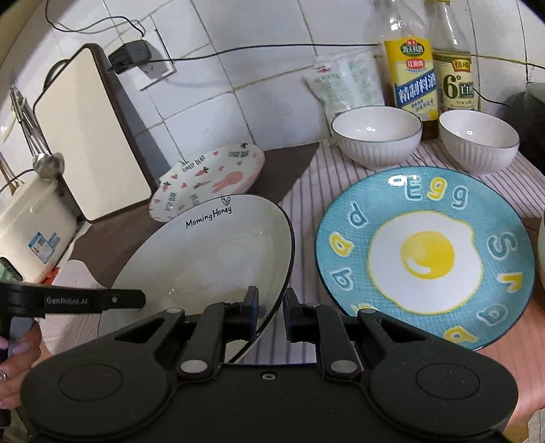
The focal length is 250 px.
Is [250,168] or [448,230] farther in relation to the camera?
[250,168]

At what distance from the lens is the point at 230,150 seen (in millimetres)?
432

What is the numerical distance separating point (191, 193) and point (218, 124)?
0.137 m

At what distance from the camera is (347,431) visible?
0.119 feet

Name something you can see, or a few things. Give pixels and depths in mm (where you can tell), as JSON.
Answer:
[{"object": "cutting board", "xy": [85, 136], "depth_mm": 396}, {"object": "white bag", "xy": [344, 85], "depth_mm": 319}, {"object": "white plate", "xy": [211, 259], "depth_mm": 225}, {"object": "blue egg plate", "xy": [422, 259], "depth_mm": 187}, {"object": "pink bunny plate", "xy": [208, 181], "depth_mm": 423}, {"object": "white appliance", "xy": [31, 225]}]

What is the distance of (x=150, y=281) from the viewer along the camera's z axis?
0.731 feet

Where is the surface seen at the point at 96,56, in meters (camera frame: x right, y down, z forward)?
(-0.314, -0.333, 0.294)

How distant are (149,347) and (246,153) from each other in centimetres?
38.8

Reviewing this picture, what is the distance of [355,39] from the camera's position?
0.929 feet

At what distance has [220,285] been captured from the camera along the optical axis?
7.94 inches

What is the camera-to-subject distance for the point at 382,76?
0.313m

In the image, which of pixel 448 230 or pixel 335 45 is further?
pixel 335 45

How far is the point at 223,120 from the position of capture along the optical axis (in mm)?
418

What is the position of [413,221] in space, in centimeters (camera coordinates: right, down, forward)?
(14.3, -1.5, 21.7)

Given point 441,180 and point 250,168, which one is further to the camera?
point 250,168

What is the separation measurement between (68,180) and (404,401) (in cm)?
69.8

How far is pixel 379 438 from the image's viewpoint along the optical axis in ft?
0.109

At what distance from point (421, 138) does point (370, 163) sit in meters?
0.139
